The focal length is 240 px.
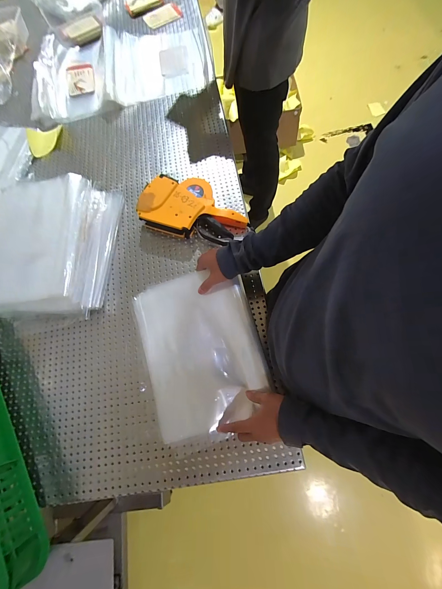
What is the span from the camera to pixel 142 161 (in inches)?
27.50

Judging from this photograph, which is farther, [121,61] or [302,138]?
[302,138]

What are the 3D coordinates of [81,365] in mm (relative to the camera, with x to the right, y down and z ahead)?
(-309, 158, 516)

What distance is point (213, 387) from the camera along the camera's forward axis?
47.8 centimetres

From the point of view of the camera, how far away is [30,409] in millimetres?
489

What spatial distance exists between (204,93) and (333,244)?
79.2 centimetres

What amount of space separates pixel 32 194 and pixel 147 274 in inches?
12.69

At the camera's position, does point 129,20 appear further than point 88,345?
Yes

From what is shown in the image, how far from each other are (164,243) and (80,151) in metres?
0.43

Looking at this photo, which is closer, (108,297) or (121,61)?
(108,297)

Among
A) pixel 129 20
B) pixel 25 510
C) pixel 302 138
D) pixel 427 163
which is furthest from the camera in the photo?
pixel 302 138

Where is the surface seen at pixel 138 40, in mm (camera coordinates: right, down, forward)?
(-284, -863, 842)

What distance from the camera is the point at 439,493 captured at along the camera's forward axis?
27.5cm

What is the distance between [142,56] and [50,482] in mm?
1283

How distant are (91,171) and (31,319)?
446 mm

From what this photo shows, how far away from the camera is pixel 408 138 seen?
20.3 centimetres

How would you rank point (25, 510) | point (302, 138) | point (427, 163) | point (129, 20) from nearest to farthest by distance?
point (427, 163), point (25, 510), point (129, 20), point (302, 138)

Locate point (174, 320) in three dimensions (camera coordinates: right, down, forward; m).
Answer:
(-0.102, 0.059, 0.516)

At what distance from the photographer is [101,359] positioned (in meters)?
0.52

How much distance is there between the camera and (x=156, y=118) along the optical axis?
2.452 ft

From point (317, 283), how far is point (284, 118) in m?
1.66

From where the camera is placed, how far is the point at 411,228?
0.19 metres

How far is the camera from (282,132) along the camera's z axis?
161.5 centimetres
